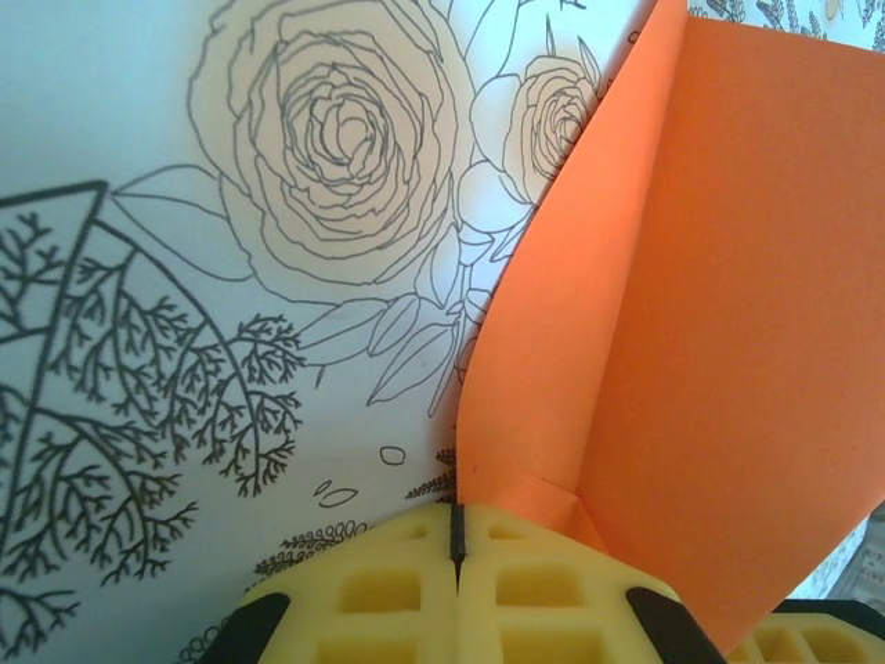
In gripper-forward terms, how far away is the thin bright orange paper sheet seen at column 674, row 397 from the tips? 0.020 m in the pointing direction.
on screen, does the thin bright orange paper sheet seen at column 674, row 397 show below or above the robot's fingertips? In the frame, the thin bright orange paper sheet seen at column 674, row 397 is above the robot's fingertips.
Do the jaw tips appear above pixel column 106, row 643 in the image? Yes.
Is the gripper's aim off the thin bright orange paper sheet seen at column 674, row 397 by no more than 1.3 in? No.
